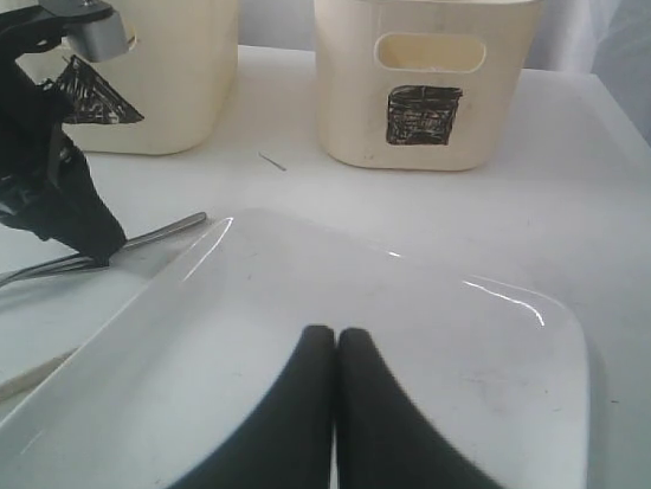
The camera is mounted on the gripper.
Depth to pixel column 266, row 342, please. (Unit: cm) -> 34.6 cm
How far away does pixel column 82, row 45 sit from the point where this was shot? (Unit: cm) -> 30.3 cm
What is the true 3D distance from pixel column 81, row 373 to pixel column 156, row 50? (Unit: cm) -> 25.9 cm
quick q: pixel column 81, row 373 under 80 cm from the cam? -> Yes
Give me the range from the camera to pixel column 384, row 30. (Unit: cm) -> 41.7 cm
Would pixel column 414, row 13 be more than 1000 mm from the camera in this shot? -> No
